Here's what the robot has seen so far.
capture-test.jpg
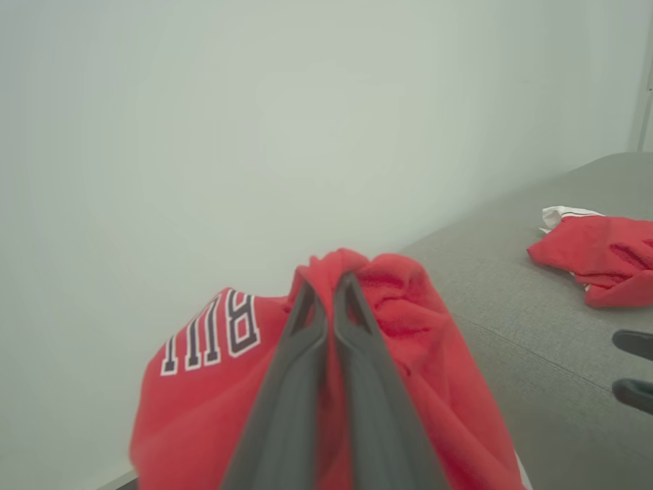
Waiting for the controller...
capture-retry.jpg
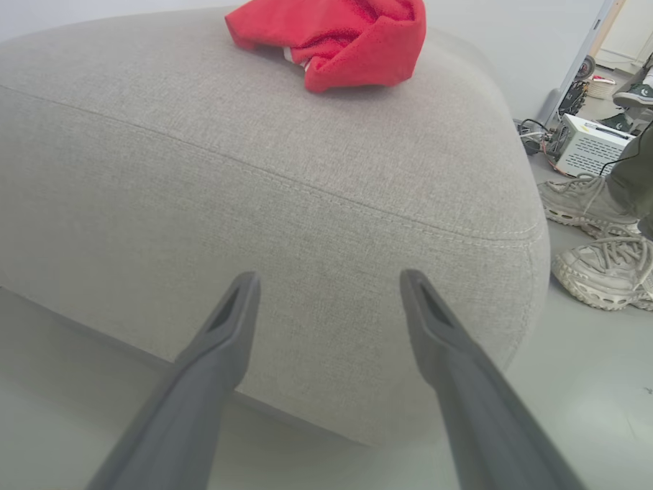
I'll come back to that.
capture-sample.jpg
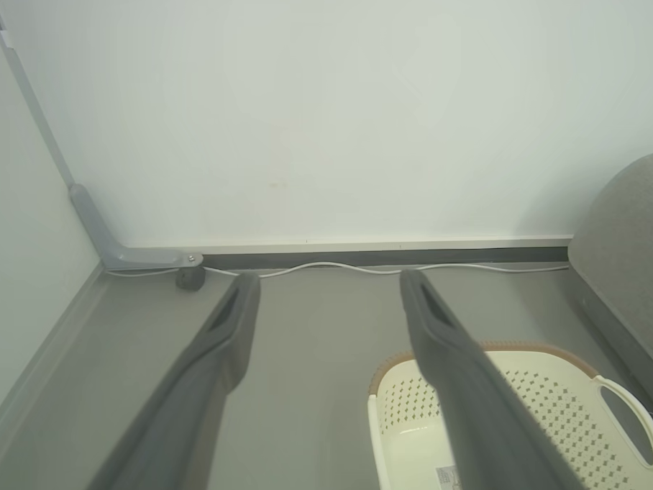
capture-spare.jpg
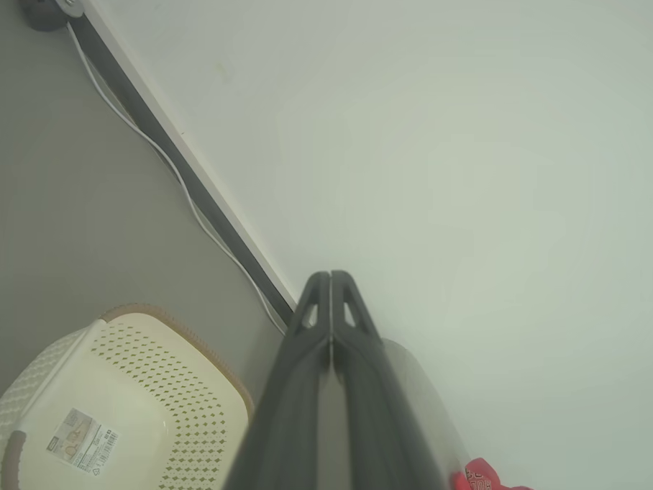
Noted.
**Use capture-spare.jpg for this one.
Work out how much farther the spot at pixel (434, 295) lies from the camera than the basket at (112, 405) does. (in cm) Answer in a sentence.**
The spot at pixel (434, 295) sits 33.6 cm further back.

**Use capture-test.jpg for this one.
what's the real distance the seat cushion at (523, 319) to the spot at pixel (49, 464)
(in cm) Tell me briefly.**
Best guess: 77.1 cm.

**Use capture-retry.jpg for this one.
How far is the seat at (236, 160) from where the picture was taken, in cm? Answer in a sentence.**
I'd estimate 24.4 cm.

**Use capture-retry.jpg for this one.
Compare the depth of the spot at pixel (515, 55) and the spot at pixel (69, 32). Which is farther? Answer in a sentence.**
The spot at pixel (515, 55) is the farther one.

